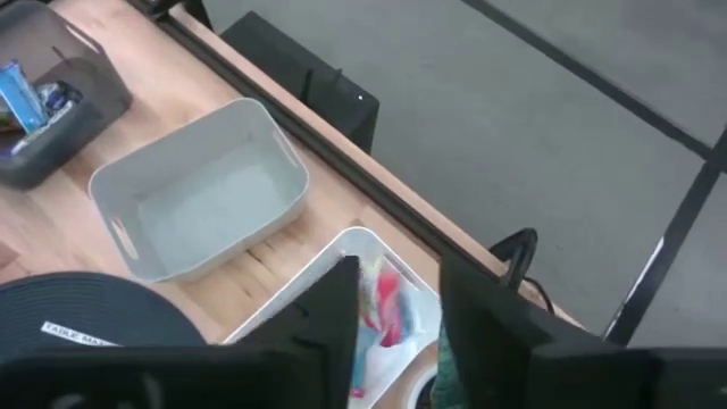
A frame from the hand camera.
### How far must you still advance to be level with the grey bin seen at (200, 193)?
331 millimeters

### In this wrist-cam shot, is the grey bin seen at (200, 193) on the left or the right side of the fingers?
left

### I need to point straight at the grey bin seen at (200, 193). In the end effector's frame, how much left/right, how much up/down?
left by 214 millimeters / down by 87 millimeters

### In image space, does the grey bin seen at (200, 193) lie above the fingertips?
yes

